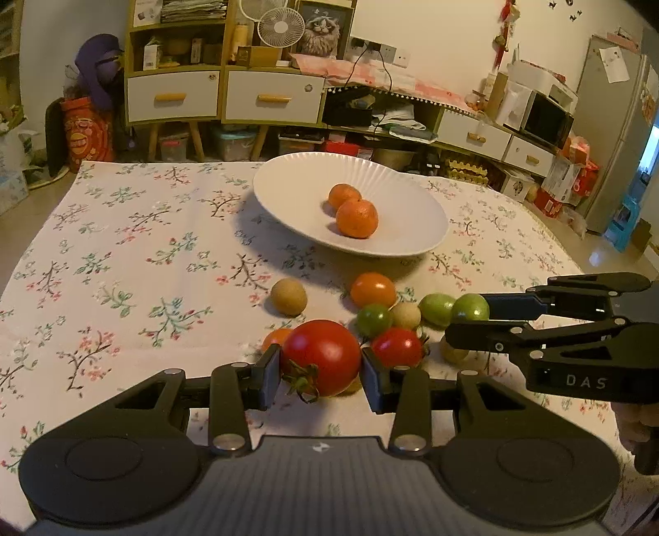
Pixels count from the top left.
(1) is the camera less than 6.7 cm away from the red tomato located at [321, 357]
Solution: no
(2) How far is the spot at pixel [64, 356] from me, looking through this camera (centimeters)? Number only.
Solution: 16
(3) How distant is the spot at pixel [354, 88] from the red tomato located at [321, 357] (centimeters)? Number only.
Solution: 119
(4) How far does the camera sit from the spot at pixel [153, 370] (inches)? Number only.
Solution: 7
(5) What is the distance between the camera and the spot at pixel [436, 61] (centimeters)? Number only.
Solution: 119
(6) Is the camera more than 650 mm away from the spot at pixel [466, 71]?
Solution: yes
